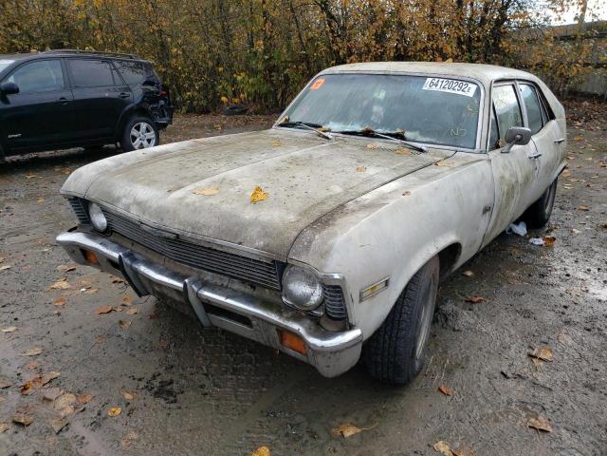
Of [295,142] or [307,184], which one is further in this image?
[295,142]

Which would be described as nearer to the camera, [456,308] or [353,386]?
[353,386]

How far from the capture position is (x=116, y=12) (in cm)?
1441

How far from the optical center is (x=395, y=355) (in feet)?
8.03

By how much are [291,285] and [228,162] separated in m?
1.24

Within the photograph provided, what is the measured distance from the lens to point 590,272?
13.5 feet

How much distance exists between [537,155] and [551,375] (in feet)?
6.17

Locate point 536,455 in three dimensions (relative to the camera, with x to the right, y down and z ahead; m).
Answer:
(1.10, 1.07, 2.25)

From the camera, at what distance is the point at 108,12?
1443cm

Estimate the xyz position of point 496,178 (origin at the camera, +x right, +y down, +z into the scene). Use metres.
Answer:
(1.28, -0.33, 3.16)

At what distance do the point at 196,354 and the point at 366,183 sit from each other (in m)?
1.51

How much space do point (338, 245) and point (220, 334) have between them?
155 centimetres

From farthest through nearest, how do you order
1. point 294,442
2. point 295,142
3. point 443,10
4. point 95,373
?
point 443,10
point 295,142
point 95,373
point 294,442

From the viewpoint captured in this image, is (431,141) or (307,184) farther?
(431,141)

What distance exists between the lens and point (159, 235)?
8.06 ft

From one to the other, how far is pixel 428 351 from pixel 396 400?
0.55 metres

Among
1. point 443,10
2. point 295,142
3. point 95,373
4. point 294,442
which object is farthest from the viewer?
point 443,10

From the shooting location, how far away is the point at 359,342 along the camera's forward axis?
6.79 feet

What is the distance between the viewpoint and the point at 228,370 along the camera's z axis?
286 centimetres

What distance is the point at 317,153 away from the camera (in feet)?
10.4

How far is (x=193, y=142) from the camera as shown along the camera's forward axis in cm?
382

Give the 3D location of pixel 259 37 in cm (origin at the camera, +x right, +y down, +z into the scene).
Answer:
(-119, -512, 1283)

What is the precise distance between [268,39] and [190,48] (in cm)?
281
